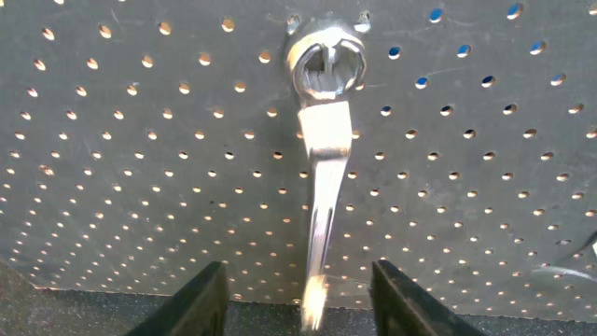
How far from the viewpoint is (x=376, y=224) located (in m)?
0.185

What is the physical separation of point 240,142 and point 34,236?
204 millimetres

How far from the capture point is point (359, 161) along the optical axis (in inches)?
6.09

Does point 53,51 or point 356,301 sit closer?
point 53,51

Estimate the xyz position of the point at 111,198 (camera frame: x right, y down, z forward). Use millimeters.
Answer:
(-117, 19, 194)

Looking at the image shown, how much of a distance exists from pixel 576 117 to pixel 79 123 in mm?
233

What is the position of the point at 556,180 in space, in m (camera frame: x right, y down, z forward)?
(0.133, 0.006, 0.151)

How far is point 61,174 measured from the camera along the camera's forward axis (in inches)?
7.19

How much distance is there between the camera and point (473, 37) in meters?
0.112

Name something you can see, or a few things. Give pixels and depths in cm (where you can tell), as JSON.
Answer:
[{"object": "silver wrench", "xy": [320, 169]}, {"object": "pegboard", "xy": [141, 140], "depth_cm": 15.9}]

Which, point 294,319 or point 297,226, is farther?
point 294,319

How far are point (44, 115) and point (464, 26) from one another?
19.7cm

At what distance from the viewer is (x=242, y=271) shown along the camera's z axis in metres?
0.238

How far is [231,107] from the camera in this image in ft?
0.463

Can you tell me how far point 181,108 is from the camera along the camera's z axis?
14.4 cm

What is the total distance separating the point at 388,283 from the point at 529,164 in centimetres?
11.8

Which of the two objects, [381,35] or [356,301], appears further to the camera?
[356,301]

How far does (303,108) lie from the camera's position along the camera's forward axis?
133 mm
